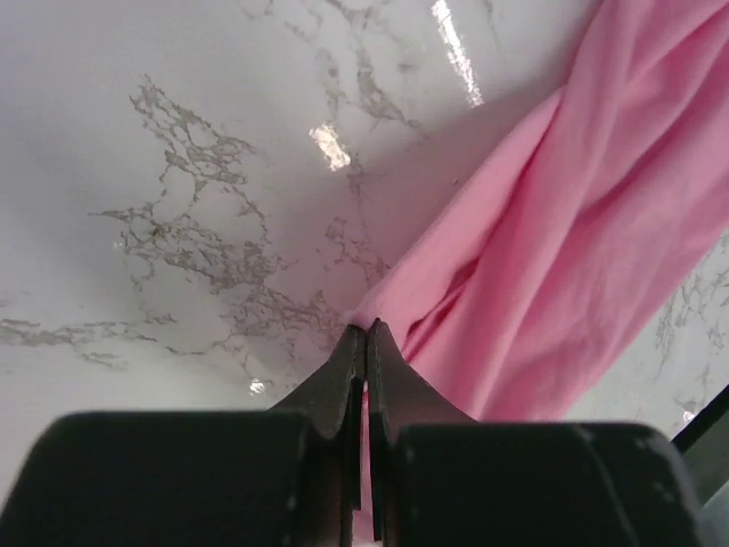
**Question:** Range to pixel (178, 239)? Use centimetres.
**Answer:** approx. 18.8 centimetres

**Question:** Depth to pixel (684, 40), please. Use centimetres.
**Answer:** approx. 25.4 centimetres

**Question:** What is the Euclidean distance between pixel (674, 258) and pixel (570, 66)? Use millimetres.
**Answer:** approx. 152 millimetres

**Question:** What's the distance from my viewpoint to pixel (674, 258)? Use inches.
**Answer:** approx. 11.8 inches

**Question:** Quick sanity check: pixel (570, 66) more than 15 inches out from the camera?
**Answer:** no

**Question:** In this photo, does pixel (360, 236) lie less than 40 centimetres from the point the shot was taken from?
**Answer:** yes

